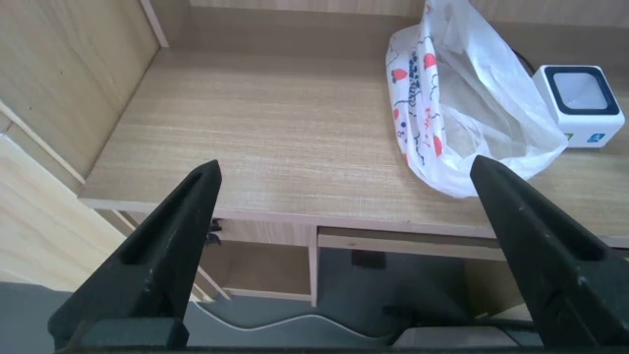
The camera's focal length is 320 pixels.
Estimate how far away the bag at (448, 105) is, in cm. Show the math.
Real size ~ 21.7 cm
Edge pixels: (397, 136), (520, 64)
Size in pixels = sqrt((520 - 397)**2 + (136 - 64)**2) = 143 px
Distance = focal length * real size / size in pixels = 320 * 21.7 / 143 = 48.6 cm
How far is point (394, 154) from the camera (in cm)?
47.4
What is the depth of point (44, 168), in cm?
39.5
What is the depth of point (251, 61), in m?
0.584
